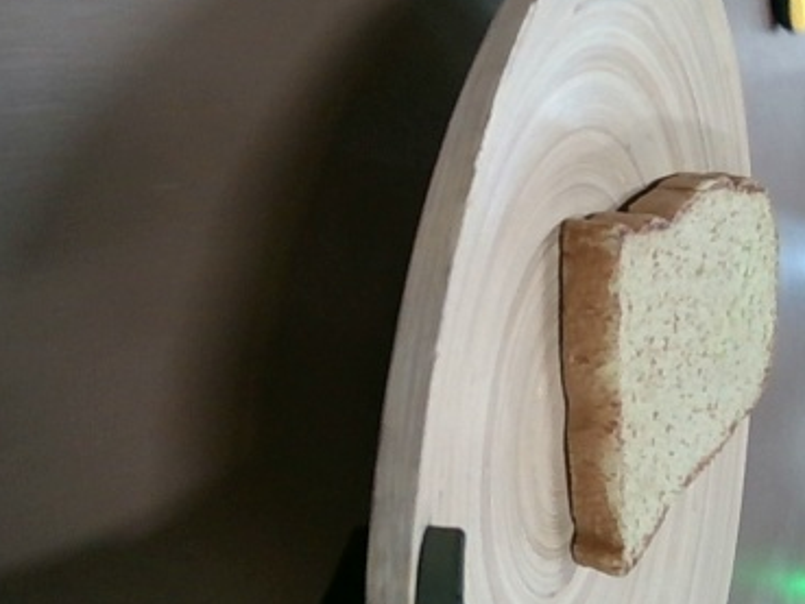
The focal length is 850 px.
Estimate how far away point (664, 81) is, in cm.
26.2
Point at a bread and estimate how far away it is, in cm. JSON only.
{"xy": [677, 358], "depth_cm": 26.9}
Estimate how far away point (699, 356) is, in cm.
28.5
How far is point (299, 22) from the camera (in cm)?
18.1
